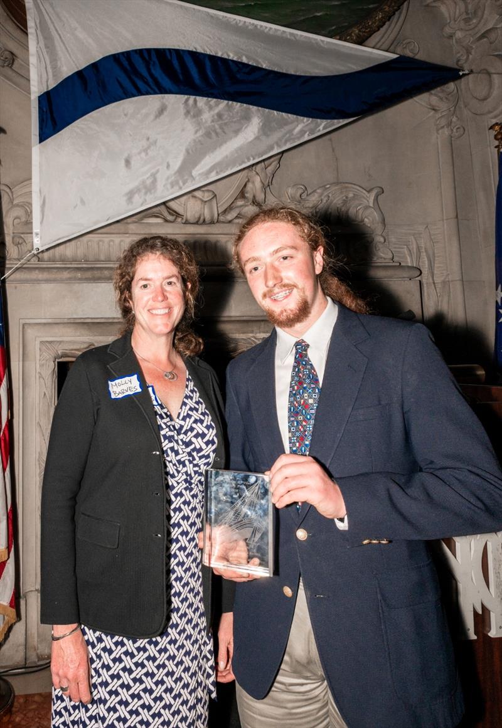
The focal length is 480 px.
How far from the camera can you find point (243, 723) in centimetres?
174

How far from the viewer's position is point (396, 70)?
4203 millimetres

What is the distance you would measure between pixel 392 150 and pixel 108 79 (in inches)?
105

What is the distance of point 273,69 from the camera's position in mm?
4008

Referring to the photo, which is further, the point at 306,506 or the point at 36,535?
the point at 36,535

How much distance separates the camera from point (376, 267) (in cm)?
455

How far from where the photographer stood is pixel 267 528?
4.38 ft

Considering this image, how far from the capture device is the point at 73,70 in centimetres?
365

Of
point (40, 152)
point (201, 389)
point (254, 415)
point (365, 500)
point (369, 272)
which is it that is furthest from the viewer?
point (369, 272)

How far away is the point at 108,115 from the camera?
12.2 feet

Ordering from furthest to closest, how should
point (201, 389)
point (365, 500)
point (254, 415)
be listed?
point (201, 389) → point (254, 415) → point (365, 500)

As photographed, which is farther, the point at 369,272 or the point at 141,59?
the point at 369,272

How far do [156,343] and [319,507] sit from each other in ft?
3.75

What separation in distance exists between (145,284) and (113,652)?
1.43 meters

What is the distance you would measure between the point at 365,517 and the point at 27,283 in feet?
12.2

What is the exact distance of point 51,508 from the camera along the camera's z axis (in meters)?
1.76

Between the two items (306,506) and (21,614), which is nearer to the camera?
(306,506)

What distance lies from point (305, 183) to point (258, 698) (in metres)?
4.16

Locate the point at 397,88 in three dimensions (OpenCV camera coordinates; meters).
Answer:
(1.27, -2.39, 4.20)

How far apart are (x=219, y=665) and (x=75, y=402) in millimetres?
1271

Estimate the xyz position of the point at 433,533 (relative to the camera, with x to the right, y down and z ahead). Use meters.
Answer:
(0.48, 0.45, 1.28)

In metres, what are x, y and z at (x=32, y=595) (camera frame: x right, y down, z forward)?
(-1.78, 1.89, 3.95)

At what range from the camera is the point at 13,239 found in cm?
411
